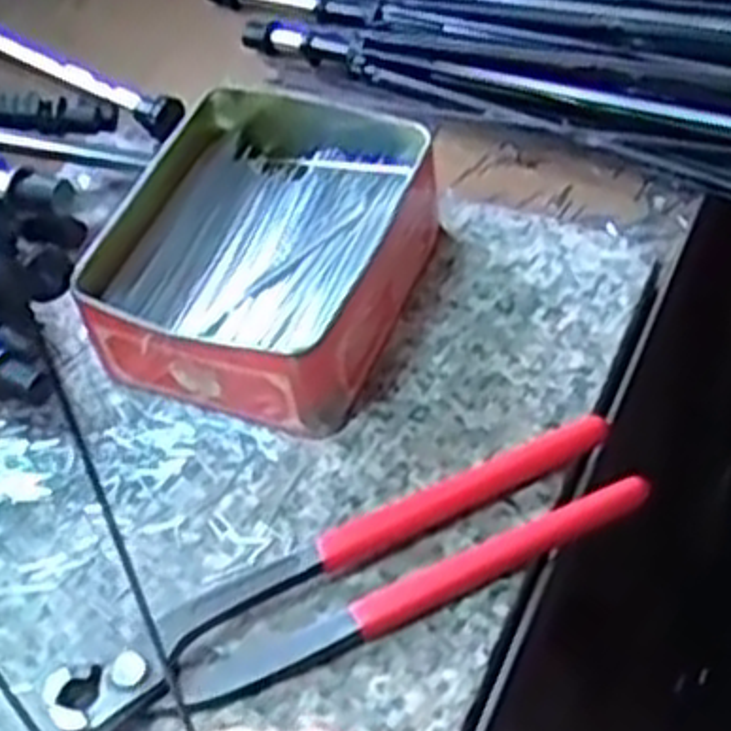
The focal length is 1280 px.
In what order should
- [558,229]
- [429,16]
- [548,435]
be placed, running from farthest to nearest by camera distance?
[429,16] → [558,229] → [548,435]

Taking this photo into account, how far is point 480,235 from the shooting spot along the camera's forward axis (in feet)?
1.674

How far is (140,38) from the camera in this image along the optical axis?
0.664 m

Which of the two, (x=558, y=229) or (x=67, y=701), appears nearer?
(x=67, y=701)

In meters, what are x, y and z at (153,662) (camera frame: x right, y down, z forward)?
(-0.065, 0.091, 0.394)

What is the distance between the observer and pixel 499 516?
430 millimetres

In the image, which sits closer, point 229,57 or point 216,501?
point 216,501

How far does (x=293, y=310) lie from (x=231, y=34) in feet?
0.774

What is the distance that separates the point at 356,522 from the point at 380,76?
245 millimetres

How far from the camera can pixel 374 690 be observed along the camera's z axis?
39.8cm

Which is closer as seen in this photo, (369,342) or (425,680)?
(425,680)

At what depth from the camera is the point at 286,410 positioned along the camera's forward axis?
45.2cm

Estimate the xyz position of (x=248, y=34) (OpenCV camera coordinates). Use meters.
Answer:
(-0.057, -0.160, 0.628)

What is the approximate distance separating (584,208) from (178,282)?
7.25 inches

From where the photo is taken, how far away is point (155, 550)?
44.0 cm

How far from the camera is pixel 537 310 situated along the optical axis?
48.4 centimetres

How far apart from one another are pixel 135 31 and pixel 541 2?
21.7cm

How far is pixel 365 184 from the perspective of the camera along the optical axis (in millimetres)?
497

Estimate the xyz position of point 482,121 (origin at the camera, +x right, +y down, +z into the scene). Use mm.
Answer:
(52, -109, 572)

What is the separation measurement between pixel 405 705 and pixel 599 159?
0.265 metres

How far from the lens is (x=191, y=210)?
0.511 metres

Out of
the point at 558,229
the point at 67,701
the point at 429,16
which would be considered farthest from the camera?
the point at 429,16

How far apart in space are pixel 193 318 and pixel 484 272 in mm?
114
